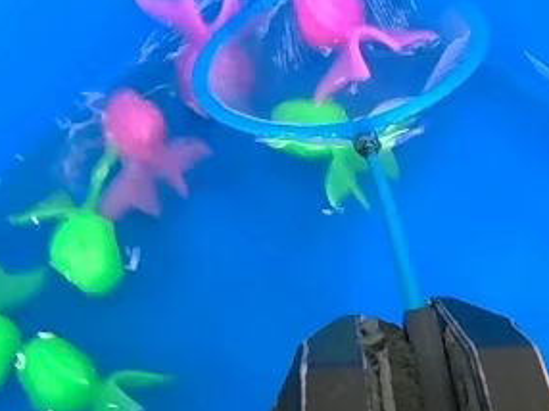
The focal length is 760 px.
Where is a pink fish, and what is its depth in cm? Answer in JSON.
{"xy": [152, 158], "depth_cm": 21.1}
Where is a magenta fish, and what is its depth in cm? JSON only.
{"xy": [179, 10], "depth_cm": 21.5}
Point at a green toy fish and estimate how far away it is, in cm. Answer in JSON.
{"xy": [85, 254], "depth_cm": 19.8}
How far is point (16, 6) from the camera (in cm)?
18.7
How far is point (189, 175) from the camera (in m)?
0.21
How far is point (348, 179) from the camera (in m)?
0.20
